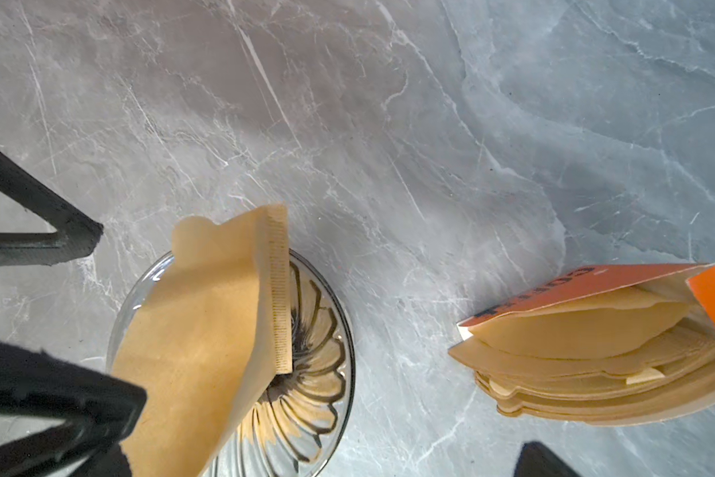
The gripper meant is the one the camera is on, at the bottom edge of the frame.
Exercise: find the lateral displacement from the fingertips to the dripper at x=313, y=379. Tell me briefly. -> 0.4 cm left to line up with the dripper at x=313, y=379.
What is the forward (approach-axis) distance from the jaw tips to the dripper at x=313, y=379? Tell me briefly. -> 6.5 cm.
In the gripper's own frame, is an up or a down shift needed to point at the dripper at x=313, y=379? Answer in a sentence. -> To aim directly at the dripper at x=313, y=379, the end effector must shift, in its own frame, down.
